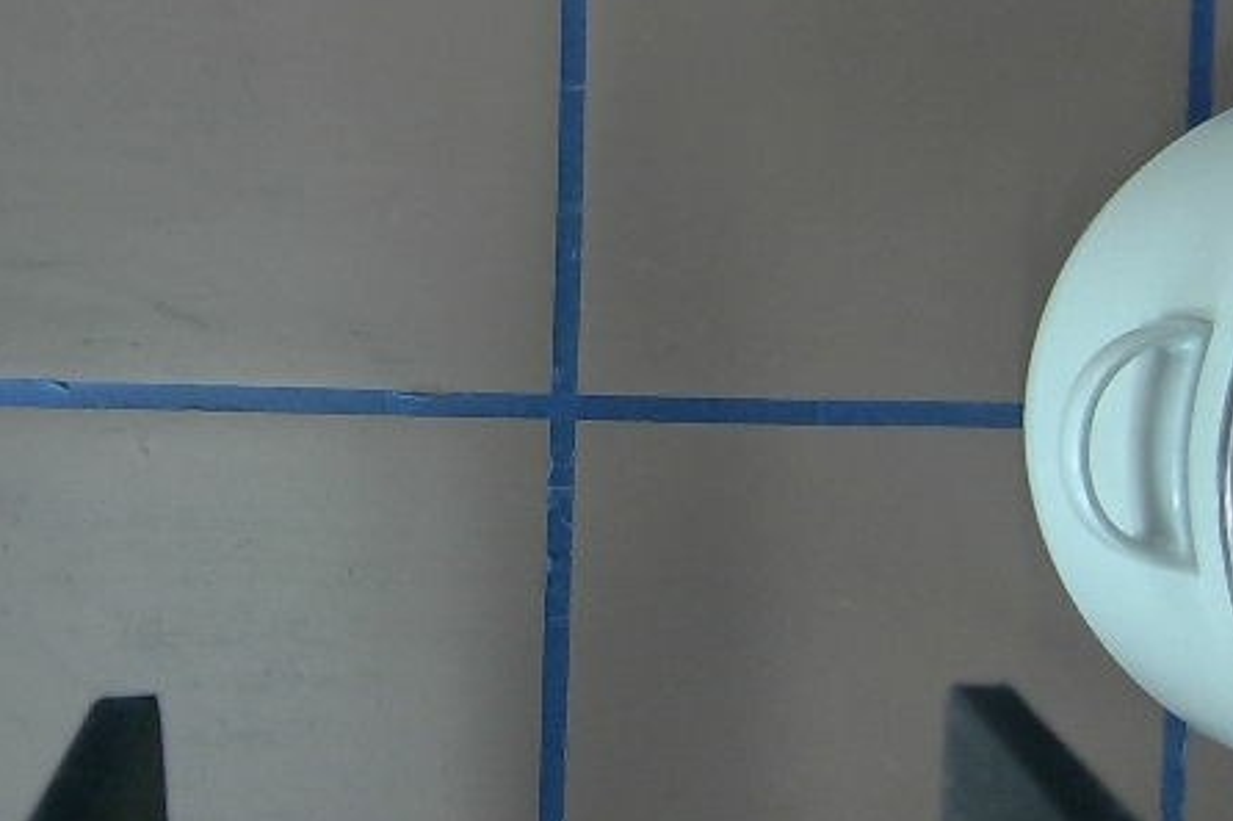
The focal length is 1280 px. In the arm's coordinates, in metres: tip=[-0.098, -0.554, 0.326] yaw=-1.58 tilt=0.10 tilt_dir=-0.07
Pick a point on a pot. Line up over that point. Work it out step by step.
Pot: pixel (1176, 352)
Where the gripper would land: (473, 409)
Gap right in the picture: about 0.206 m
Gap up in the picture: about 0.029 m
Picture right, in the arm's axes = (cos(yaw), sin(yaw)) = (cos(-1.58), sin(-1.58)) = (-0.009, -1.000)
Picture up, in the arm's axes = (-sin(yaw), cos(yaw)) = (1.000, -0.009)
Move = gap right * picture right + gap up * picture up = 0.206 * (-0.009, -1.000) + 0.029 * (1.000, -0.009) = (0.027, -0.206) m
New position = tip + move = (-0.098, -0.554) + (0.027, -0.206) = (-0.071, -0.760) m
Distance to move = sqrt(0.027^2 + (-0.206)^2) = 0.208 m
Already lined up (within 0.02 m)? 0.208 >= 0.02, so no
